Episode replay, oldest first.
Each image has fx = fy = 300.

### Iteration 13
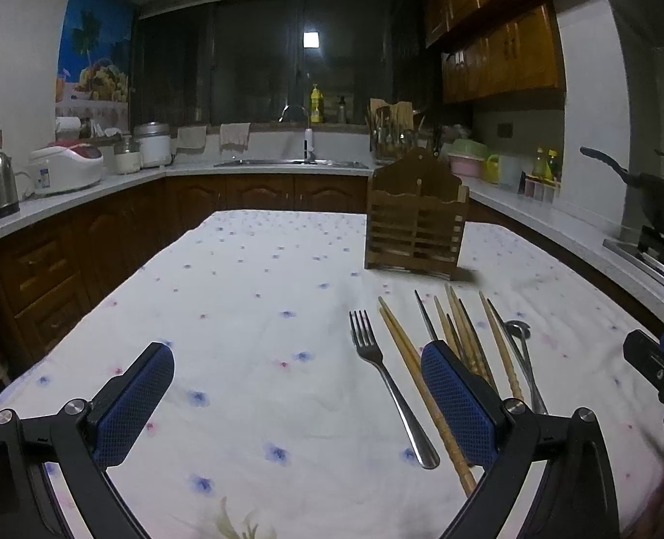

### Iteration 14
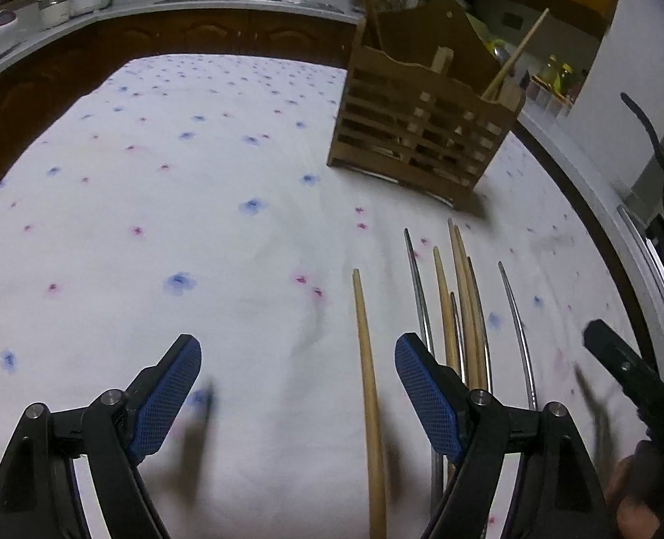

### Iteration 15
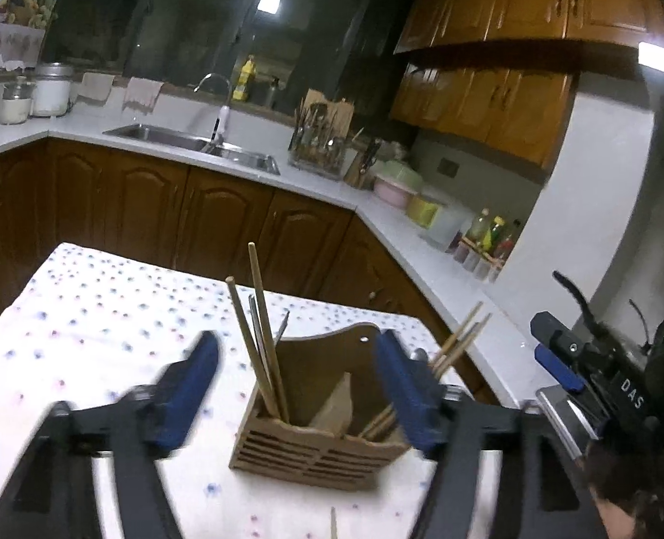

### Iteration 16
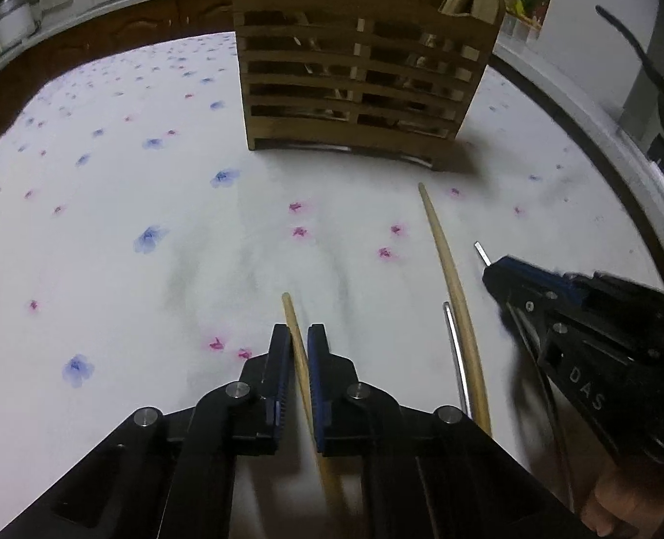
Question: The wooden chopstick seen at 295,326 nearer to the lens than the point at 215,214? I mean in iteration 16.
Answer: yes

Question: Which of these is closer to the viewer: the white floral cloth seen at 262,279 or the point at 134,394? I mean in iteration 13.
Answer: point at 134,394

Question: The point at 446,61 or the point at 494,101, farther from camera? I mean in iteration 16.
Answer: point at 494,101

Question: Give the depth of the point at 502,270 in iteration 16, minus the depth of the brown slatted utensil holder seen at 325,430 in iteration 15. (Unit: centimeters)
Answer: -8.8

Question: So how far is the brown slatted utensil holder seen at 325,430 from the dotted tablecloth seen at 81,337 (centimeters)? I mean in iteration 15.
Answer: 31.5

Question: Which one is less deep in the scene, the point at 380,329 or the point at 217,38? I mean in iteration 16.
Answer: point at 380,329

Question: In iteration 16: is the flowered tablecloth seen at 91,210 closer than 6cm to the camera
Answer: no

